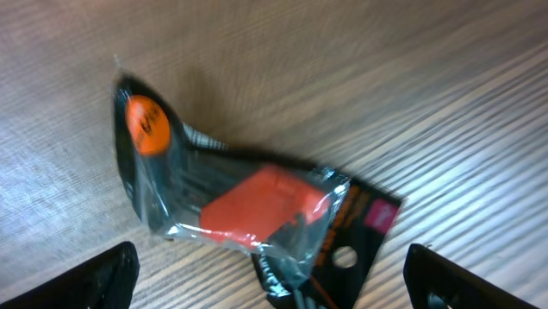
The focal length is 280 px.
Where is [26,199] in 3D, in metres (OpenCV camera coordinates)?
(-0.112, 0.020, 0.125)

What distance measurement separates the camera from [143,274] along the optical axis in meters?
0.14

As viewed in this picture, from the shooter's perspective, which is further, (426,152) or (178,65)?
(426,152)

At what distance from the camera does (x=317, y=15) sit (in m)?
0.14

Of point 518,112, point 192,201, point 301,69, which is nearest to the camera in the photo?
point 192,201

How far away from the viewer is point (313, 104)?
13.9cm

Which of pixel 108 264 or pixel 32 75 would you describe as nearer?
pixel 108 264

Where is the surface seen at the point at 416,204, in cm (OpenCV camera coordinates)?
(7.9, 2.8, 15.5)

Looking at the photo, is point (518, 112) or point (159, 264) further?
point (518, 112)

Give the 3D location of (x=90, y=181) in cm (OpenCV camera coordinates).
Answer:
(-8.5, 1.3, 12.8)

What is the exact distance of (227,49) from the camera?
0.427 ft

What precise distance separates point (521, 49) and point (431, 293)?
0.500 ft

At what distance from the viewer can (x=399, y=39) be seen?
0.14 meters

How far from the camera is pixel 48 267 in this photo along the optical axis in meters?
0.13

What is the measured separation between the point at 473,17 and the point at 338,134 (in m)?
0.10

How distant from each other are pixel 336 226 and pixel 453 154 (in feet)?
0.26

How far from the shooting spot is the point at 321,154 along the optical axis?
0.14 meters

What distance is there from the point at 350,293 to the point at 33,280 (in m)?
0.15

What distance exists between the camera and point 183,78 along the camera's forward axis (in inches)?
5.06

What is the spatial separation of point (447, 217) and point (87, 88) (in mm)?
197

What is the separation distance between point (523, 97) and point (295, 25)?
0.445ft

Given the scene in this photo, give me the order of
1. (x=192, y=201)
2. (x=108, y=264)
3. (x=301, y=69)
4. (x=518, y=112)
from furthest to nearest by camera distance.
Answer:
(x=518, y=112) → (x=301, y=69) → (x=192, y=201) → (x=108, y=264)

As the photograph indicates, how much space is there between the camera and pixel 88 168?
0.13 metres
